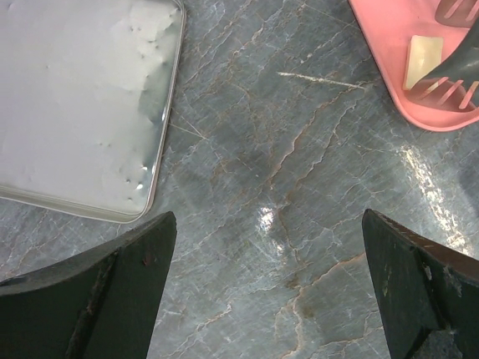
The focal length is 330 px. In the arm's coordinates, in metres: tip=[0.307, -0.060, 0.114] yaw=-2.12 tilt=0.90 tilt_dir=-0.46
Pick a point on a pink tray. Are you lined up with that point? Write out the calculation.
Pink tray: at (394, 7)
Going straight down, the gripper lands at: (286, 204)
Offset right in the picture ≈ 0.082 m
Offset up in the picture ≈ 0.143 m
Picture right, in the arm's axes = (cos(yaw), sin(yaw)) = (cos(-2.12), sin(-2.12)) = (-0.522, -0.853)
Picture up, in the arm's axes = (-sin(yaw), cos(yaw)) = (0.853, -0.522)
Move = offset right × picture right + offset up × picture up = 0.082 × (-0.522, -0.853) + 0.143 × (0.853, -0.522) = (0.079, -0.145) m
Goal = tip + move = (0.307, -0.060) + (0.079, -0.145) = (0.386, -0.205) m
Length of the move = √(0.079² + (-0.145)²) = 0.165 m
Lined up (within 0.02 m)? 0.165 ≥ 0.02, so no
